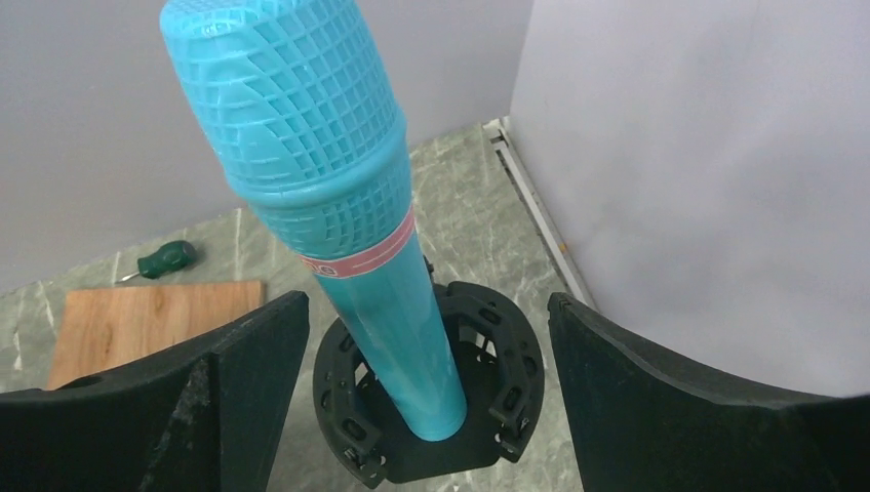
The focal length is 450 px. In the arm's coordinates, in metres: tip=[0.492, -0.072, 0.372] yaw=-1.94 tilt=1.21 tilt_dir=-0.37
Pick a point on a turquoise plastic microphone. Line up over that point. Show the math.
Turquoise plastic microphone: at (276, 60)
Where the gripper would land: (426, 299)
Gap right in the picture ≈ -0.019 m
Gap up in the picture ≈ 0.019 m
Picture right, in the arm's axes = (cos(yaw), sin(yaw)) = (cos(-1.94), sin(-1.94)) = (-0.361, -0.933)
Picture up, in the arm's axes = (-sin(yaw), cos(yaw)) = (0.933, -0.361)
Move = gap right × picture right + gap up × picture up = -0.019 × (-0.361, -0.933) + 0.019 × (0.933, -0.361) = (0.025, 0.011) m
Goal = tip + move = (0.492, -0.072) + (0.025, 0.011) = (0.517, -0.061) m
Length of the move = √(0.025² + 0.011²) = 0.027 m
Already lined up (within 0.02 m)? 0.027 ≥ 0.02, so no
